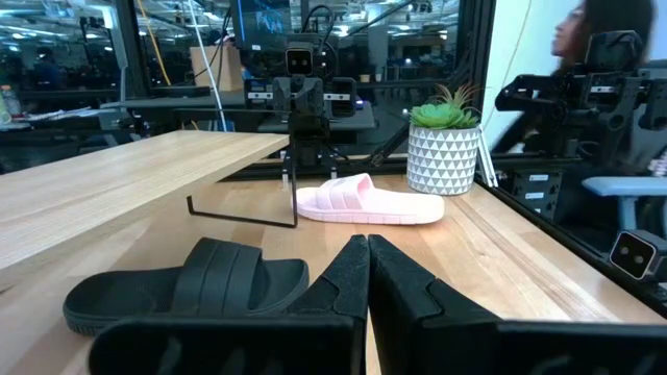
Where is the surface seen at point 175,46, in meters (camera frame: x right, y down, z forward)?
(-0.600, -0.543, 1.249)

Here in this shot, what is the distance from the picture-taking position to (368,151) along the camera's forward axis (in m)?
0.92

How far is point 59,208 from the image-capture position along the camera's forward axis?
0.806ft

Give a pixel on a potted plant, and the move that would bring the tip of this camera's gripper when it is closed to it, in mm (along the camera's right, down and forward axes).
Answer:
[445, 147], offset (191, -100, 510)

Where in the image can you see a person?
(578, 43)

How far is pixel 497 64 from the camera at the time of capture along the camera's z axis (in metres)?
0.80

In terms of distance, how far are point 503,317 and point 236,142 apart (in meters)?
0.38

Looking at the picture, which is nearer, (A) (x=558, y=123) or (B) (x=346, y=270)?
(B) (x=346, y=270)

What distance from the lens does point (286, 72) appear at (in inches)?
23.05

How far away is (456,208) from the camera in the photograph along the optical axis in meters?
0.59

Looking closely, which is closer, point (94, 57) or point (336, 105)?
point (336, 105)

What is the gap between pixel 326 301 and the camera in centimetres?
6.3

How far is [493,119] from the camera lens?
865mm

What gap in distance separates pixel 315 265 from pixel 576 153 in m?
0.73

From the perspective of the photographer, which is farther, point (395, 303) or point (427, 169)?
point (427, 169)

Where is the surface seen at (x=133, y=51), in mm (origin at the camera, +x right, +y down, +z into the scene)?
(-656, -454, 1082)

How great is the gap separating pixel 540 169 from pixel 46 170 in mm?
907

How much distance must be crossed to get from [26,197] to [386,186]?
560mm

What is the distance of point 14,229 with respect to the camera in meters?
0.21
